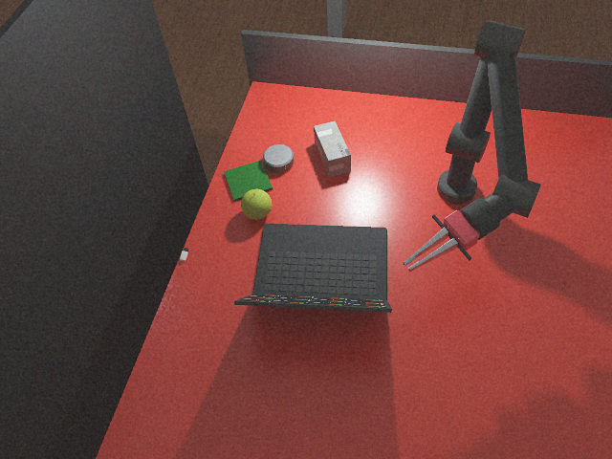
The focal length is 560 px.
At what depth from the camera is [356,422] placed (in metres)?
1.143

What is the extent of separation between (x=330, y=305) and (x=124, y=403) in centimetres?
49.7

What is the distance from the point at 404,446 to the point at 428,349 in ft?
0.711

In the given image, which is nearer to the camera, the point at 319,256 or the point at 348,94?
the point at 319,256

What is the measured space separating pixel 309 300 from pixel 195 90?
184.7 cm

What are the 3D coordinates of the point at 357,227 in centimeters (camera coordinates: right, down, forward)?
(13.0, -0.6, 141.5)

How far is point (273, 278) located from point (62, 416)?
715 millimetres

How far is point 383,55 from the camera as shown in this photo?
1601mm

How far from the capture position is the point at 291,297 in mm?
1245

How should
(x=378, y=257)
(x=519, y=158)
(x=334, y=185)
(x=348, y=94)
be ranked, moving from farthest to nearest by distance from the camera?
(x=348, y=94) > (x=334, y=185) > (x=378, y=257) > (x=519, y=158)

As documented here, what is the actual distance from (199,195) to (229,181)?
743 millimetres

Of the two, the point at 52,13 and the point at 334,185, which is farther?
the point at 334,185

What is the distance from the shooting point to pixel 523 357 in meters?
1.202

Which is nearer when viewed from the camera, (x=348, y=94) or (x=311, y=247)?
(x=311, y=247)

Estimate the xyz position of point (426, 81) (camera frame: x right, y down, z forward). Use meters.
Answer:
(0.353, -0.435, 1.642)

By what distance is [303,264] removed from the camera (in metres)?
1.359

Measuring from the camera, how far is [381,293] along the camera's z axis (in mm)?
1301

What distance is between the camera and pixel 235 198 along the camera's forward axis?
149.7 centimetres

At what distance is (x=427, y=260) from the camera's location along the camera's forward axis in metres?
1.153

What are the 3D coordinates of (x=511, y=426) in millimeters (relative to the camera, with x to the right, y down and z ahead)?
(412, 395, 1120)

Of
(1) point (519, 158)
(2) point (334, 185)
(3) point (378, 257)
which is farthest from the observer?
(2) point (334, 185)

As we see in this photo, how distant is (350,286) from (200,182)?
3.640 feet

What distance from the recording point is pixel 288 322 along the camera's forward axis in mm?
1283
